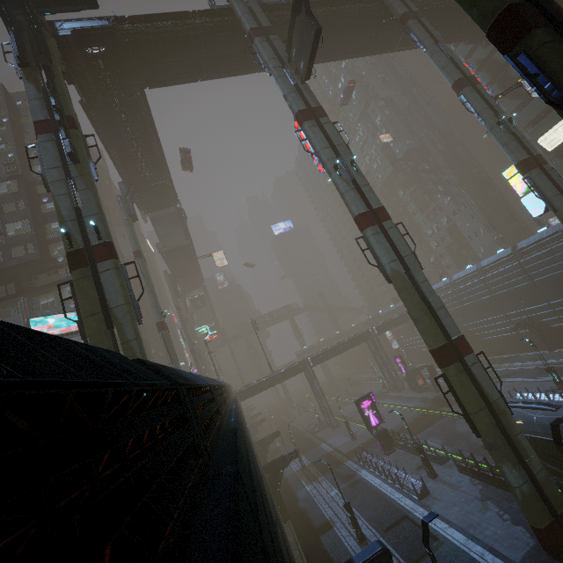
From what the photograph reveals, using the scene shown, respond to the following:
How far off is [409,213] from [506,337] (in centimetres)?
3735

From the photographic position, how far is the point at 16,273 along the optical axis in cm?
3183

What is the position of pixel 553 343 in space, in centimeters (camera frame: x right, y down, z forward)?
(3536, 806, 3656)

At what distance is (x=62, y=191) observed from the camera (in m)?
15.3

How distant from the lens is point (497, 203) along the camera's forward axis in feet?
184

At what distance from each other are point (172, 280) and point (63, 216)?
1716 inches

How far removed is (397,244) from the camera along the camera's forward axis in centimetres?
1736

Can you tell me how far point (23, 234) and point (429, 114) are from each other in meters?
76.6

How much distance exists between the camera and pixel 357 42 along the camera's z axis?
1252 inches

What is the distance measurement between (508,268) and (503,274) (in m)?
1.23

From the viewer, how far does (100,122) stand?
28078mm

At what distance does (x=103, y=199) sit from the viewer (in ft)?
163

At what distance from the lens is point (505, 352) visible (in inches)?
1704

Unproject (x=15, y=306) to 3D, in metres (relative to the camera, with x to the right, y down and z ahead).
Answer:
(-29.04, 2.74, 30.72)

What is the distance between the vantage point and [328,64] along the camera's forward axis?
255 ft

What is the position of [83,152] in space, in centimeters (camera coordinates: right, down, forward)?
(-1153, -749, 1636)

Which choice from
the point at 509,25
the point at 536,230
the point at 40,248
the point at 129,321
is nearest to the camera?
the point at 509,25

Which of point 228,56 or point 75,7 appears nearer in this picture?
point 75,7

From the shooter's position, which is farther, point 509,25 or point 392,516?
point 392,516

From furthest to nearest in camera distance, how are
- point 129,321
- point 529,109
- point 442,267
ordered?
point 442,267, point 529,109, point 129,321

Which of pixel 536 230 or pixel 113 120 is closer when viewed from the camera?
pixel 113 120

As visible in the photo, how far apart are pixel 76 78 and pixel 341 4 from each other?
2589 cm

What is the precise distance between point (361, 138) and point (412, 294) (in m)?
68.1
